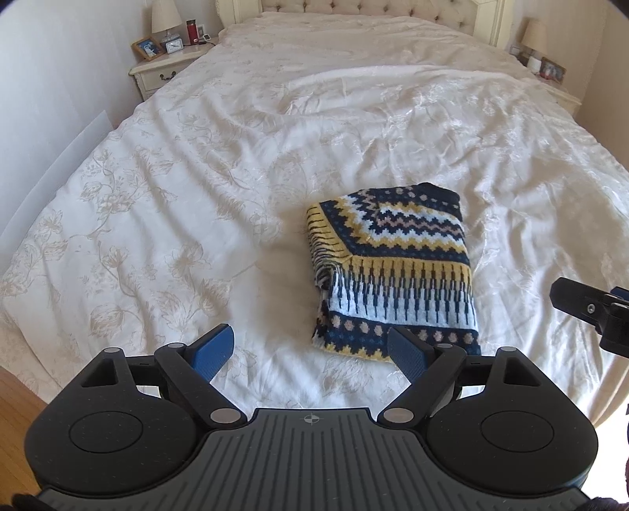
the surface at (479,66) observed depth (cm): 93
the small knitted sweater located at (397,271)/the bed located at (235,177) farther from lens: bed
the surface at (477,473) camera distance (cm): 4
the surface at (228,230) distance from viewpoint (cm): 43
sensor-to-surface at (526,170) distance (cm): 51
depth of the surface at (201,288) (cm): 37
the surface at (254,290) z-depth (cm): 37
range the small knitted sweater located at (397,271) to the surface at (113,90) (cm): 187
